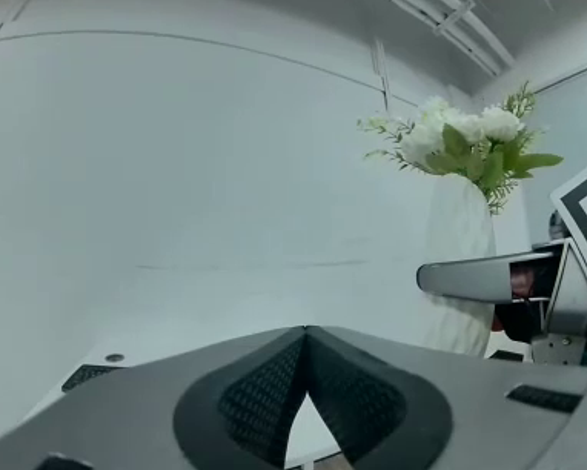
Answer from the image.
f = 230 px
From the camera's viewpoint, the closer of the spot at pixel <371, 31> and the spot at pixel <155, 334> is the spot at pixel <155, 334>.
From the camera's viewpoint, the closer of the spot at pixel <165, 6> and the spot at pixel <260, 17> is the spot at pixel <165, 6>.
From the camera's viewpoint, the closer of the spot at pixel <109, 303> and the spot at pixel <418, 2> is the spot at pixel <109, 303>.
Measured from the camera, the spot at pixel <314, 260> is 1.2 m away.
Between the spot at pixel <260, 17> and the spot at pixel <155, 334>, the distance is 2.0 m.
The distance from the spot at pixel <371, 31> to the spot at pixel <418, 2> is 0.5 m.
